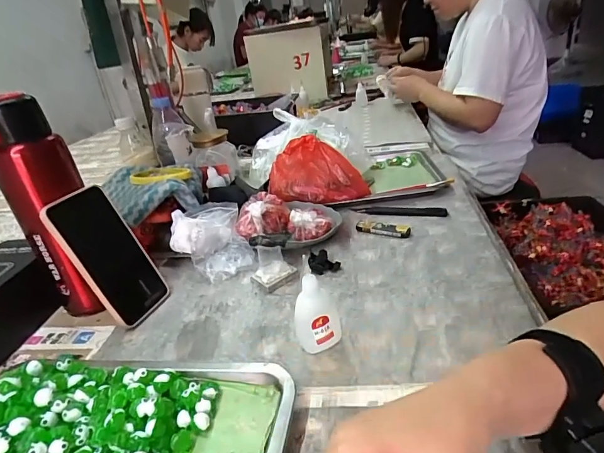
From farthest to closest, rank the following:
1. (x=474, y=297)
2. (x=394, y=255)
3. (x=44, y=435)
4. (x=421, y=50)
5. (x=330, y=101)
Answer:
(x=421, y=50) > (x=330, y=101) > (x=394, y=255) > (x=474, y=297) > (x=44, y=435)

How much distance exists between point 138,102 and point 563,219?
0.940 meters

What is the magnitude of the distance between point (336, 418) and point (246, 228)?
310 millimetres

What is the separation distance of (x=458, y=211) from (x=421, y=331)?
26.0 cm

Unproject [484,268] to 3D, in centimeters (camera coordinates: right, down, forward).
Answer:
(21.9, 5.0, 47.0)

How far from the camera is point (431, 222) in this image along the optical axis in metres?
0.580

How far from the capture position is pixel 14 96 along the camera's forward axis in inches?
17.00

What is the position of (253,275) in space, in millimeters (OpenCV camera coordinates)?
(-62, 64, 518)

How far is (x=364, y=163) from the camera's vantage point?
2.498 feet

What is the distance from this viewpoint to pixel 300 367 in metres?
0.384

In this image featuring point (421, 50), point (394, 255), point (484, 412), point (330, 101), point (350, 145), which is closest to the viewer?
point (484, 412)

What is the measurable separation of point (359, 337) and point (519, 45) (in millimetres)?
867

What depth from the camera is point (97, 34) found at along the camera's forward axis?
0.731m

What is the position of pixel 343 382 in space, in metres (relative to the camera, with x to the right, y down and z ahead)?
(0.038, 0.141, 0.359)

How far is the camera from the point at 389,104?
1.251 metres

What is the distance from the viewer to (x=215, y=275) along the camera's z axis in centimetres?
53.8

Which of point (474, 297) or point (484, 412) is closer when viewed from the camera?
point (484, 412)

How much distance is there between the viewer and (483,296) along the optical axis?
0.423 meters

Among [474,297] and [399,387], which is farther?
[474,297]

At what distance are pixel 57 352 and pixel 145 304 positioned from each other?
175 millimetres

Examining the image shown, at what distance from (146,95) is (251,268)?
0.499 meters

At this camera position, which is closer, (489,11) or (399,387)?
(399,387)

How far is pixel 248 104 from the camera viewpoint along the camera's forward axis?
124.4cm
